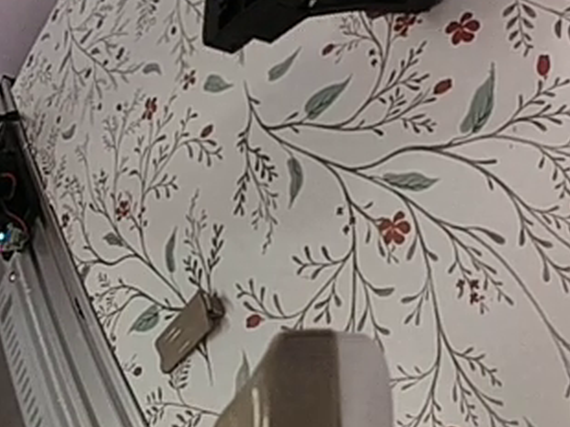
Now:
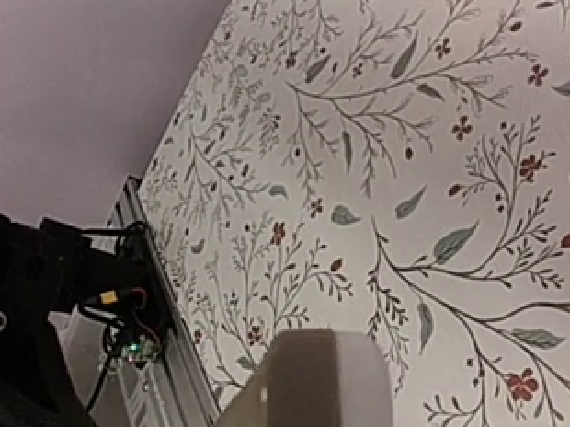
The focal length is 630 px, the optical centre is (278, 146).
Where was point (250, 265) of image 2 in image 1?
[121, 143]
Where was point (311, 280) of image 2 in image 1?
[181, 149]
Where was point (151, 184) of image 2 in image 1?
[25, 80]
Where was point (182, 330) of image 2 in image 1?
[50, 217]
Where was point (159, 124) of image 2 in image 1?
[36, 23]
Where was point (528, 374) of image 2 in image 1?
[400, 217]
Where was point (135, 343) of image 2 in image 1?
[2, 232]
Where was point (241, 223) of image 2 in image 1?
[113, 104]
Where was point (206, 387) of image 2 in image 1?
[73, 269]
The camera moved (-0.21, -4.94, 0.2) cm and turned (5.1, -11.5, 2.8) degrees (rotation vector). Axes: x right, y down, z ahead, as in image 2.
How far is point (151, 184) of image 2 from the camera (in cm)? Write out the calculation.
Match in image 1: (25, 80)
Lens distortion: too large to triangulate
Depth by eye ≈ 75.5 cm
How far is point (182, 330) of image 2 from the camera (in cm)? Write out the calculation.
Match in image 1: (50, 217)
Lens distortion: too large to triangulate
Depth by eye ≈ 54.7 cm
